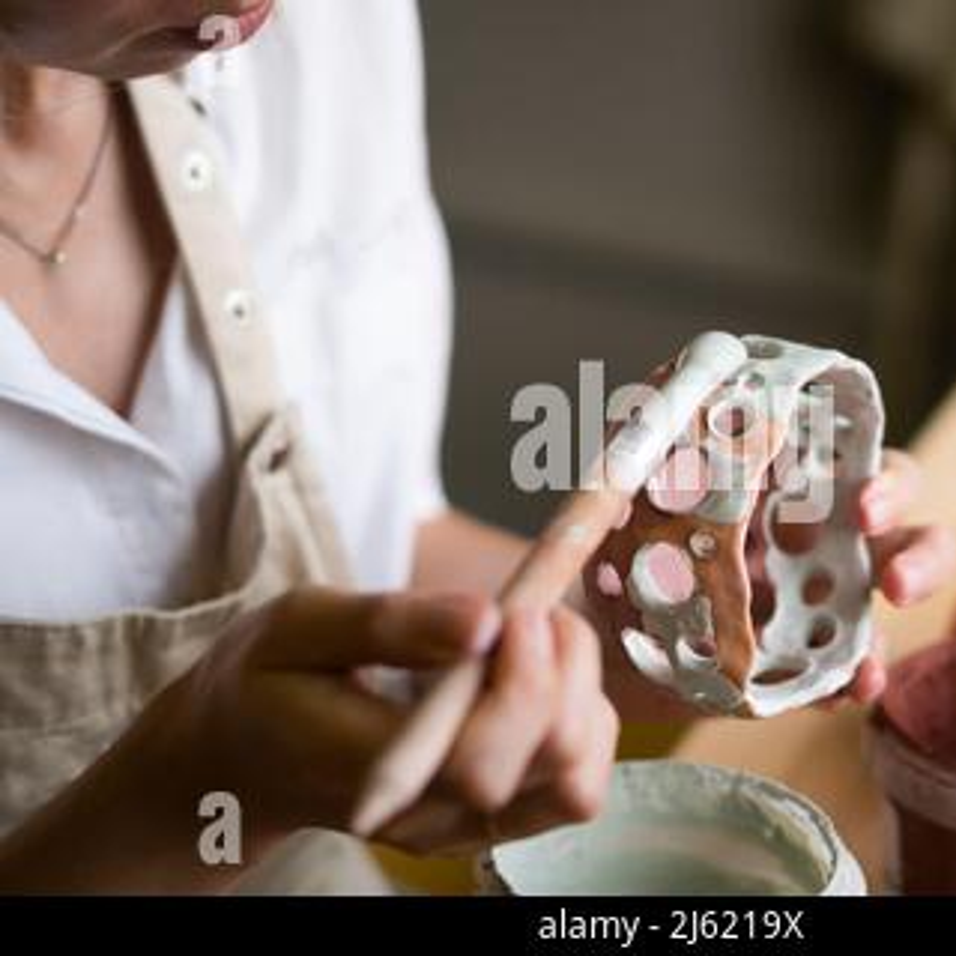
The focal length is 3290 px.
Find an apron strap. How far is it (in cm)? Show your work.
Location: (228, 306)
Endpoints: (150, 79), (330, 581)
Span in the image = √((330 − 150)² + (581 − 79)²) = 533 px
Physical span ≈ 17.5 cm
Depth = focal length × physical span ÷ span in the image = 3290 × 17.5 ÷ 533 = 108.0 cm
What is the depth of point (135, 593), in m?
1.07
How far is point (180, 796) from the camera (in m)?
0.85
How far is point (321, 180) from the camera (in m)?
1.16
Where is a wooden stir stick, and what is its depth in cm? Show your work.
Location: (551, 572)
Endpoints: (354, 829), (724, 339)
Span in the image = √((724 − 354)² + (829 − 339)²) = 614 px
Physical span ≈ 15.1 cm
Depth = focal length × physical span ÷ span in the image = 3290 × 15.1 ÷ 614 = 80.9 cm
